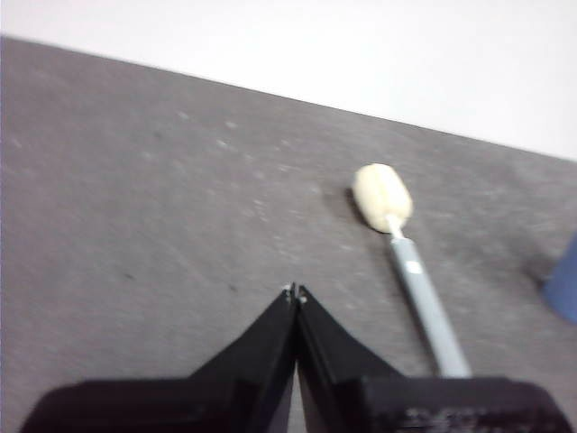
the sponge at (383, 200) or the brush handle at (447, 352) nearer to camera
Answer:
The brush handle
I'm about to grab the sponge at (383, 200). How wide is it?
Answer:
5.5 cm
